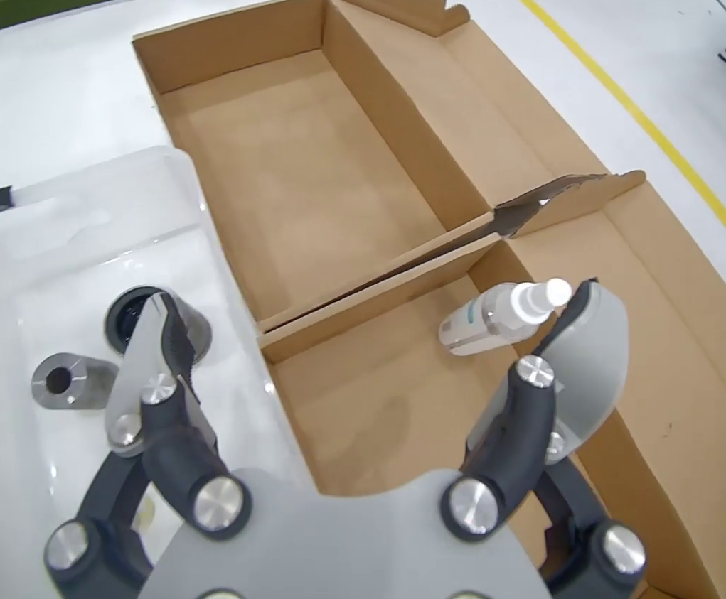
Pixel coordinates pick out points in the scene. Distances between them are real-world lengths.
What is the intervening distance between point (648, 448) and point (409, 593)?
0.292 m

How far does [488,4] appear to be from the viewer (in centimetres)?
151.2

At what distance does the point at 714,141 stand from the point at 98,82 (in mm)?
2414

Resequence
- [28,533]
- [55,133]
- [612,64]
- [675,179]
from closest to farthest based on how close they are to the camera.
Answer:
1. [28,533]
2. [55,133]
3. [675,179]
4. [612,64]

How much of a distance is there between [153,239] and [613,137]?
1.737 meters

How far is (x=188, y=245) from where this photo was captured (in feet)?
1.030

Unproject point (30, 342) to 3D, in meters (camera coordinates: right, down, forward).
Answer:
(-0.281, 0.037, 0.275)

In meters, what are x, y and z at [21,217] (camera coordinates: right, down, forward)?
(-0.240, -0.056, 0.220)

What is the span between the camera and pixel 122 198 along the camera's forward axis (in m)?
0.249

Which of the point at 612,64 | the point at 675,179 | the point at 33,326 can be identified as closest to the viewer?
the point at 33,326

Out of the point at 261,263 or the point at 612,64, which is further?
the point at 612,64

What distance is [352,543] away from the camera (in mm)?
56

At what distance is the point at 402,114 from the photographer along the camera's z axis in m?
0.328

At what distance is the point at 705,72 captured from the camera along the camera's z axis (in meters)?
1.709

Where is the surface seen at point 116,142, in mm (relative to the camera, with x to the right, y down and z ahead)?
(-262, -165, 337)

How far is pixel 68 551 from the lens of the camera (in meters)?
0.065

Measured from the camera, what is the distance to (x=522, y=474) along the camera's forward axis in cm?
7.0

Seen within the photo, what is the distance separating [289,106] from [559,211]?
1.006 feet

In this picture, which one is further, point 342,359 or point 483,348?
point 342,359

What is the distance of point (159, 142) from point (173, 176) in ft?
0.451

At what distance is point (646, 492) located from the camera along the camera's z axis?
0.817 feet

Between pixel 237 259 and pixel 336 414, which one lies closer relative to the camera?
pixel 336 414

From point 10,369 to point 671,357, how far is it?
58.6cm
